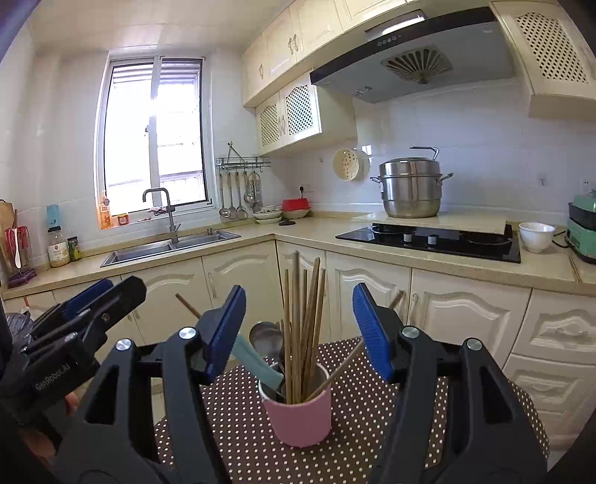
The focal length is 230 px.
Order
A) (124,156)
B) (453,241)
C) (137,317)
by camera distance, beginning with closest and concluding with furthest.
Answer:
(453,241) < (137,317) < (124,156)

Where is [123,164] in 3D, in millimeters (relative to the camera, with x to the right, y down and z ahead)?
(-1060, -403, 1043)

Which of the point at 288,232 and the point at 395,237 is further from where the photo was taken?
the point at 288,232

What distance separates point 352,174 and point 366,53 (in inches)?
27.05

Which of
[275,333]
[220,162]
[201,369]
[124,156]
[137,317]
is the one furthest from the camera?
[220,162]

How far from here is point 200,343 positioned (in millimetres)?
77

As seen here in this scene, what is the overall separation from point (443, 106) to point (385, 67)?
0.347m

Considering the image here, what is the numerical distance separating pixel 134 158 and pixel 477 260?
1.665m

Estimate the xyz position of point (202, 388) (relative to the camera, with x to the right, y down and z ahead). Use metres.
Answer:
(-0.170, 0.273, 0.308)

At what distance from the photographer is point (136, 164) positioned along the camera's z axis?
110.1 centimetres

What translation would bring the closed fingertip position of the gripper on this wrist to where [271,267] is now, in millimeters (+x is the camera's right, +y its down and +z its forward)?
(-151, 147, 1057)

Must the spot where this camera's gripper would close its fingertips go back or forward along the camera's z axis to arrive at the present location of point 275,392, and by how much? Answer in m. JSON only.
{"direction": "forward", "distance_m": 0.063}

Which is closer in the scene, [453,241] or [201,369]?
[201,369]

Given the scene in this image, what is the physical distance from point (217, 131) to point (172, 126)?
1.045 ft

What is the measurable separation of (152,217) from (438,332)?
1462 mm

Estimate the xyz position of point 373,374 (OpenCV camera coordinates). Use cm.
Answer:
(11.4, 22.4, 30.0)

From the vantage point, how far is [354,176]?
3.927 ft

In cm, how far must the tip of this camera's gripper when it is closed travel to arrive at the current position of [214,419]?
29.9

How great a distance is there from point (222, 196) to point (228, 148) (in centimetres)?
33.5

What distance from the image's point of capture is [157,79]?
1.061m

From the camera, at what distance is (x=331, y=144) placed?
1263 millimetres

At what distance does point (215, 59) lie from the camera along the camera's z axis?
1.278 metres

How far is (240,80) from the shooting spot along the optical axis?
56.16 inches

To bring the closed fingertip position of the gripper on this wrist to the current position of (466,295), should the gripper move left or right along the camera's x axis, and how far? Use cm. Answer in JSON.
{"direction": "right", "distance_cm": 41.2}

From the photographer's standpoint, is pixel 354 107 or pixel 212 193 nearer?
pixel 354 107

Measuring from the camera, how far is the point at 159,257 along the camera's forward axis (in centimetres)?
81.6

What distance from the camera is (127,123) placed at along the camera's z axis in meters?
1.011
